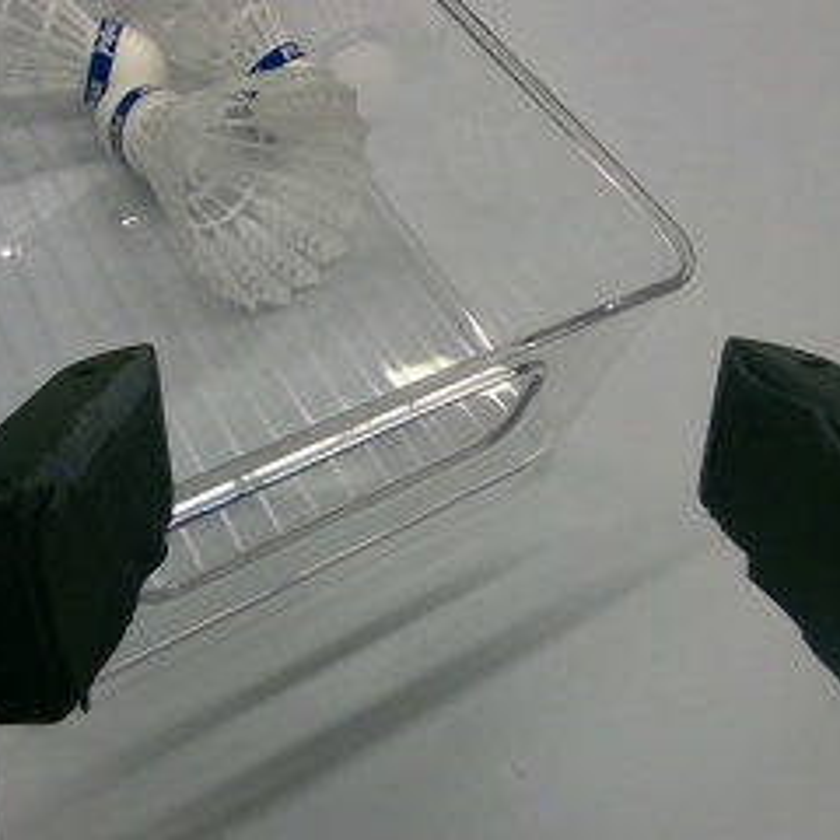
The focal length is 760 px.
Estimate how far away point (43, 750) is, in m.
0.16
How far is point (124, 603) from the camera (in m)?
0.09
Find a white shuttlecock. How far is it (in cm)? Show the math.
Location: (246, 159)
Edges: (225, 85), (252, 307)
Apparent size = √((252 - 225)² + (307 - 85)²) = 224 px
Physical size ≈ 5.9 cm
Depth = focal length · physical size / apparent size = 760 · 5.9 / 224 = 20.0 cm
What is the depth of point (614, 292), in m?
0.25
